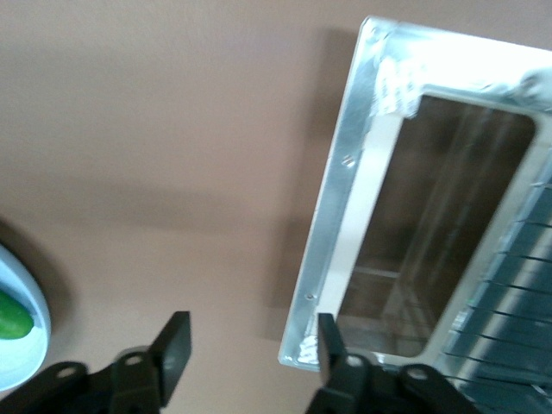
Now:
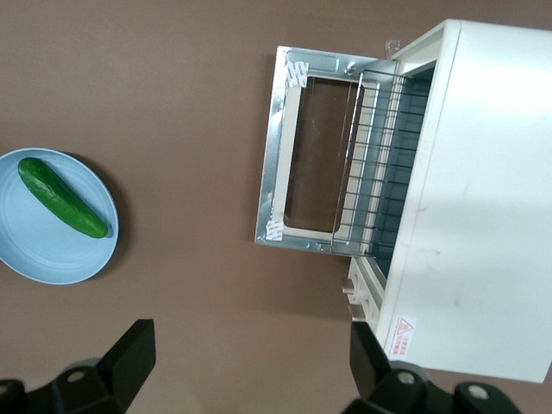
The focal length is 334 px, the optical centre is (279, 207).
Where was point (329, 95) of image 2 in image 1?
[440, 119]
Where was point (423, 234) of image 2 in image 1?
out of view
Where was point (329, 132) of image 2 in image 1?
[427, 186]
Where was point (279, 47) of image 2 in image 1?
[369, 21]
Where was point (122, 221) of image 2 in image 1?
[58, 303]
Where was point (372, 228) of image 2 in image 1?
[483, 363]
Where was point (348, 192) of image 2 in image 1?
[452, 304]
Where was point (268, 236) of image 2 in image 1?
[303, 358]
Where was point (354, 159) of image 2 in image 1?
[477, 254]
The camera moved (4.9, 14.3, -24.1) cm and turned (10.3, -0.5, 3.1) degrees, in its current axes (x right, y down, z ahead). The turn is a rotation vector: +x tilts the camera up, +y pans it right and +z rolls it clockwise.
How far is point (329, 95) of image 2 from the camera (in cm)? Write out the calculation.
Same point in image 1: (440, 119)
Lens distortion: small
With the camera's turn undone = (440, 119) rotated by (-10.3, 0.5, -3.1) degrees = (435, 172)
Shift in x = 435 - 329 = 106 px
Pixels from centre = 435 - 279 = 156 px
Depth = (focal length * move right - pixels from centre * move ahead) / shift = (334 * 4.9 - 156 * (-24.1)) / 106 = (1636.6 - (-3759.6)) / 106 = 5396.2 / 106 = 50.9 cm
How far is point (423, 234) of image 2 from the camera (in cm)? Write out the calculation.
Same point in image 1: out of view, so can't triangulate
Estimated depth: about 33.5 cm
